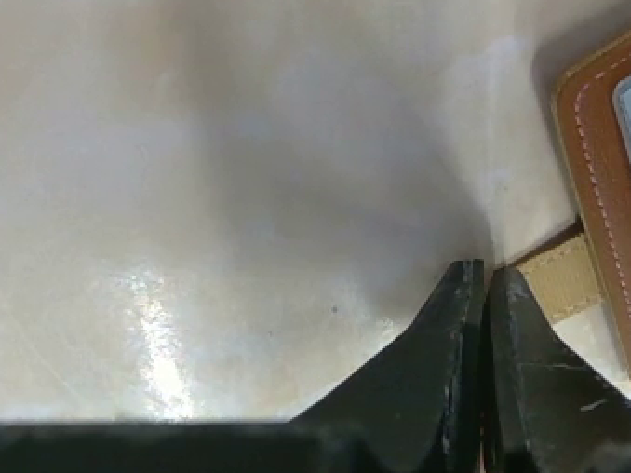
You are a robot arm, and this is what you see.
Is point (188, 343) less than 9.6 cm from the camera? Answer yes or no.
no
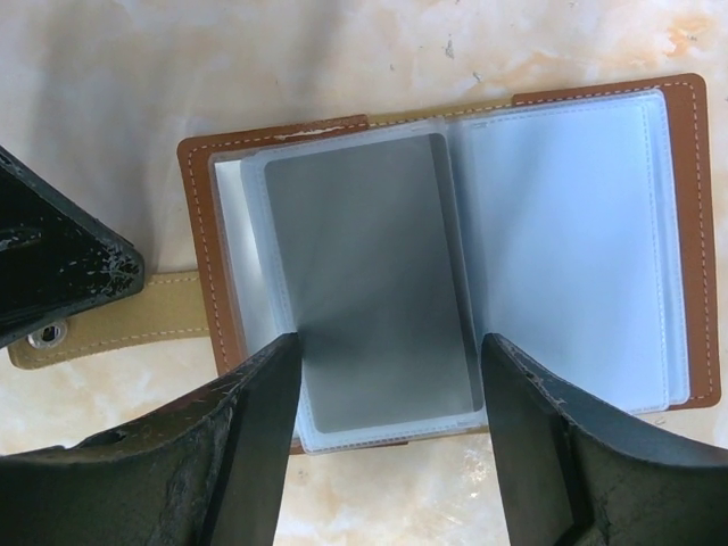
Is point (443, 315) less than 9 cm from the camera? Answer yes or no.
no
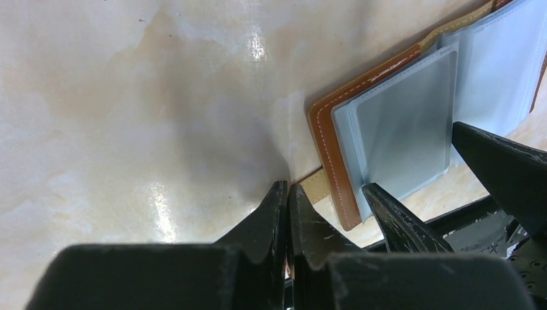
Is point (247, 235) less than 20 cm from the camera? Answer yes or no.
yes
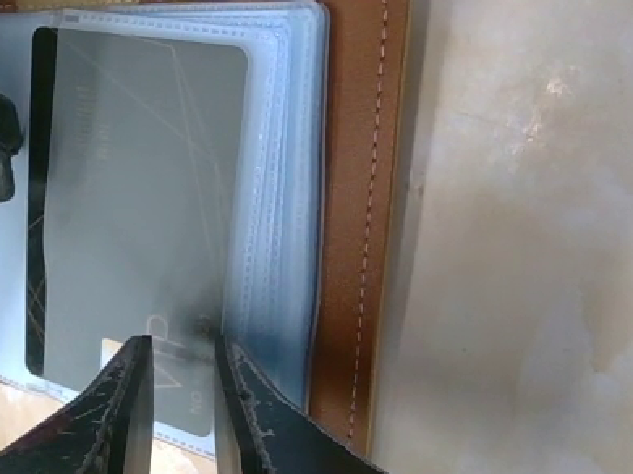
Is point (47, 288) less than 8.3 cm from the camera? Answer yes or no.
no
